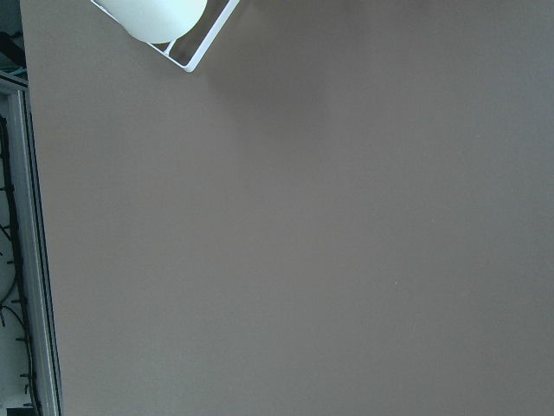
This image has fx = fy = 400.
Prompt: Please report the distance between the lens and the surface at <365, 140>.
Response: roughly 36.4 cm

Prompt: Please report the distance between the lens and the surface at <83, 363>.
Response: roughly 40.6 cm

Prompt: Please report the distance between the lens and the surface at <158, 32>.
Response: roughly 29.9 cm

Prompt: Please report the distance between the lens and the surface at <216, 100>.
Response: roughly 38.0 cm

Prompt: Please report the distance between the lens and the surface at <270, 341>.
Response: roughly 38.1 cm

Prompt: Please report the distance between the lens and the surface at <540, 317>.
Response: roughly 35.0 cm

